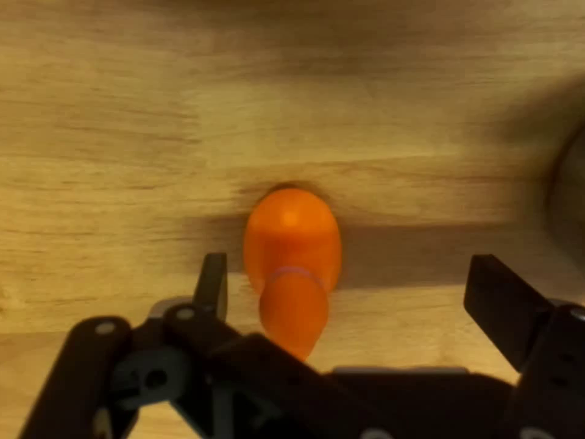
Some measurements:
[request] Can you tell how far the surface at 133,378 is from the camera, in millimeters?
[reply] 108
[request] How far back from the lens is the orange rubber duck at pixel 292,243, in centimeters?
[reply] 15.6
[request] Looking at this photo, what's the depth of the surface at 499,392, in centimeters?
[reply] 9.2
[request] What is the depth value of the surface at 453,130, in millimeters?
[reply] 162
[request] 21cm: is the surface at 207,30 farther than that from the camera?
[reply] no
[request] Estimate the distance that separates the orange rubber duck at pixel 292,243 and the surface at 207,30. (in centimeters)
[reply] 7.6
